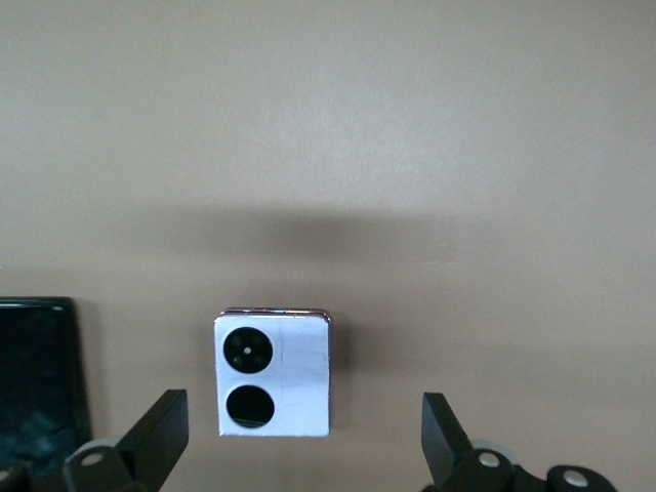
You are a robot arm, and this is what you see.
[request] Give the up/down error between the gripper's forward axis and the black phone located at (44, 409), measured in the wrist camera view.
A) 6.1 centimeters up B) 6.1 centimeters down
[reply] B
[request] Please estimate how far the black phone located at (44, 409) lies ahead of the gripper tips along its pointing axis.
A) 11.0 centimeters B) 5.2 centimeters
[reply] A
